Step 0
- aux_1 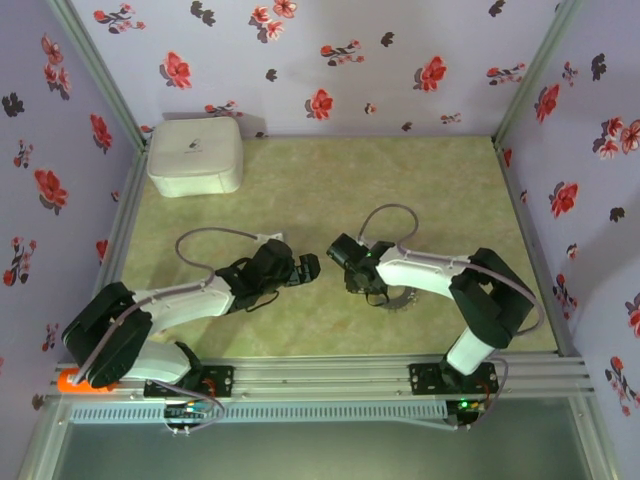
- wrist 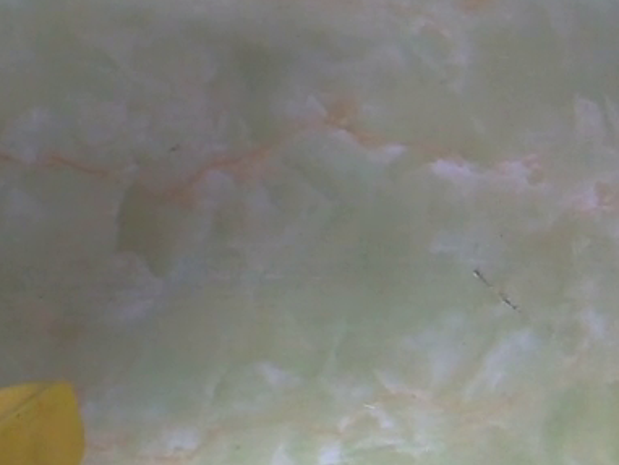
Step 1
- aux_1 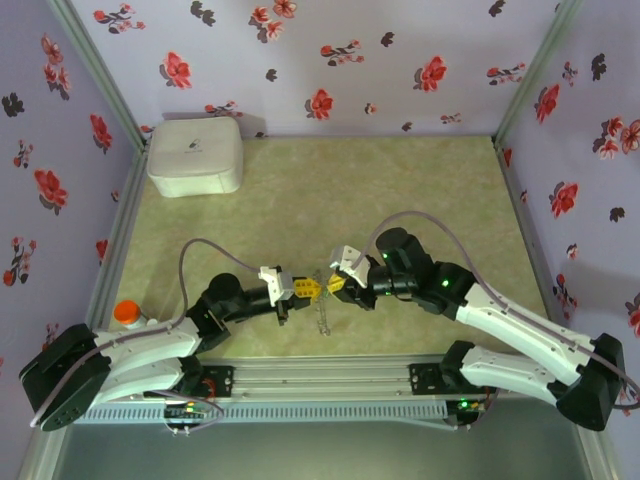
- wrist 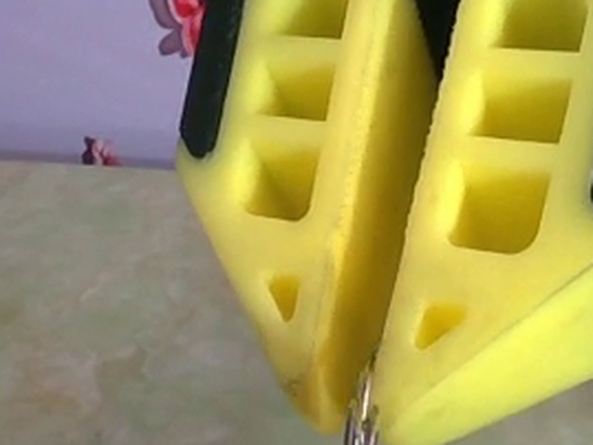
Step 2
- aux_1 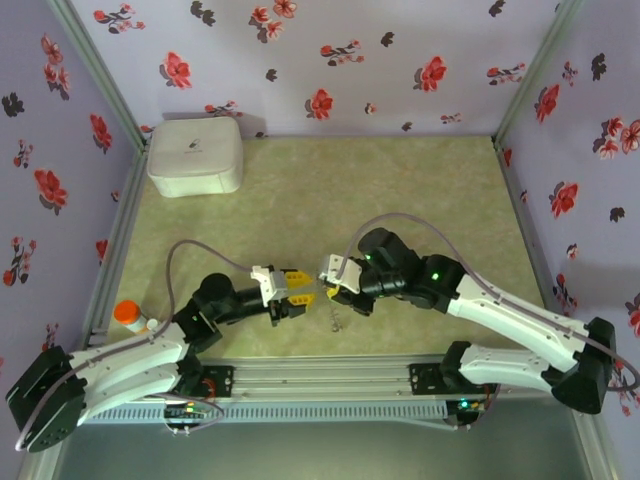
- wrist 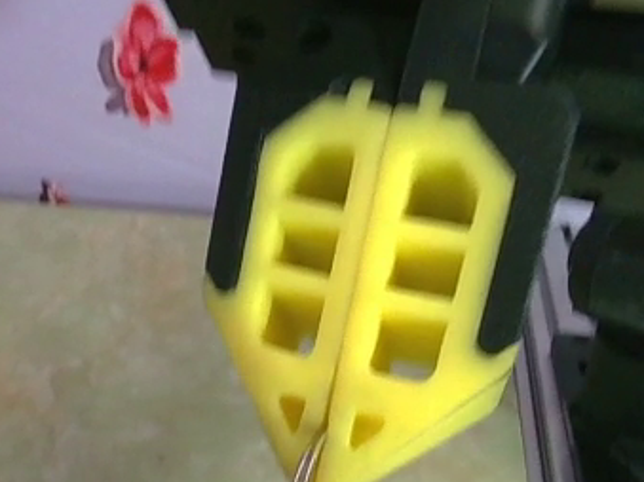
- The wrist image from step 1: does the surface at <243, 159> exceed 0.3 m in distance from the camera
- Nope.
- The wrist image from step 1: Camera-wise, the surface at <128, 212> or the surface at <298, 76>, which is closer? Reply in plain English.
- The surface at <298, 76> is nearer.
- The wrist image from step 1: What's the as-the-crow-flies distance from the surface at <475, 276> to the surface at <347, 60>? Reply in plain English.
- That's roughly 0.032 m.
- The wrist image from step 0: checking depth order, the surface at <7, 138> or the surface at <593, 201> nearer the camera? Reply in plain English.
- The surface at <7, 138>, I think.
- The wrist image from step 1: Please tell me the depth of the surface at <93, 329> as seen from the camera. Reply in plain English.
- Its depth is about 0.513 m.
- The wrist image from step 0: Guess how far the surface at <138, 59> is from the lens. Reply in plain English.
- 0.149 m, roughly.
